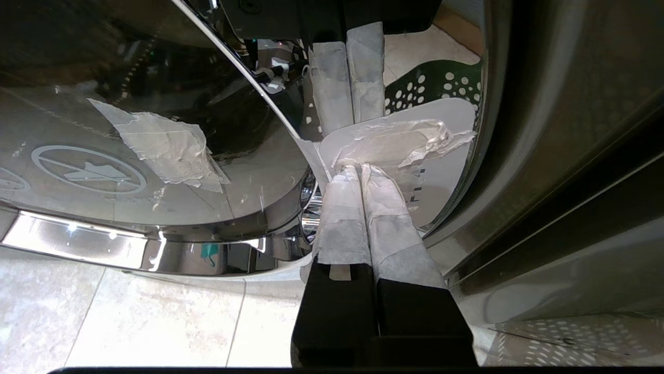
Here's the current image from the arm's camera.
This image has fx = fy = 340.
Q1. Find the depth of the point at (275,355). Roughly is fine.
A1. It's roughly 67 cm from the lens.

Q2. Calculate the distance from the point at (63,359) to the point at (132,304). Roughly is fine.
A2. 17 cm

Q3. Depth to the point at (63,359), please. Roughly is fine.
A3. Roughly 72 cm from the viewpoint.

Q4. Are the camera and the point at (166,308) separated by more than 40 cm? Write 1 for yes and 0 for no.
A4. 1

